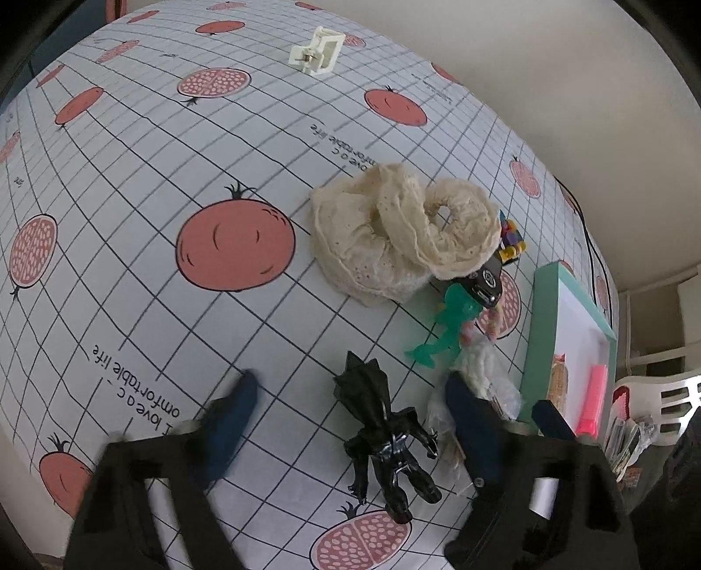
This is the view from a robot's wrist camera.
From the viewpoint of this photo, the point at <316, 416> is 139 mm away.
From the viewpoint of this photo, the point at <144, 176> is 131 mm away.
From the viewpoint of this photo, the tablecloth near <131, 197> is 125 mm away.
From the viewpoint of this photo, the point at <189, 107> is 151 mm away.
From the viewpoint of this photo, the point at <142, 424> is 105 mm away.
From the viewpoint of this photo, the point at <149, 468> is 53 mm away.
